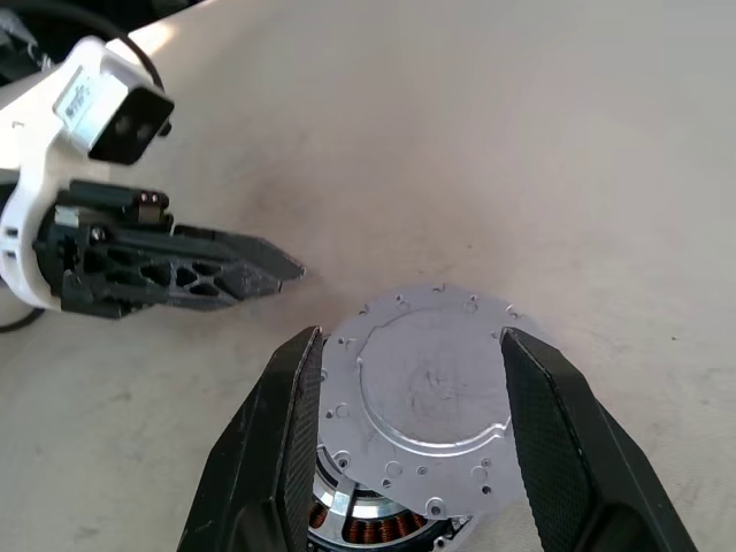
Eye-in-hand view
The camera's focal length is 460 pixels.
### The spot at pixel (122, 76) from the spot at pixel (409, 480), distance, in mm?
183

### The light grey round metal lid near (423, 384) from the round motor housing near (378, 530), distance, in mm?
55

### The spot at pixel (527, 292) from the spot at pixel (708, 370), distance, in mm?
77

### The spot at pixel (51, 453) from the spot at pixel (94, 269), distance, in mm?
103

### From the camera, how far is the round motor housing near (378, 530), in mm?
152

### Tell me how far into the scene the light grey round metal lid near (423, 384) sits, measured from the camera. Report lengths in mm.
141

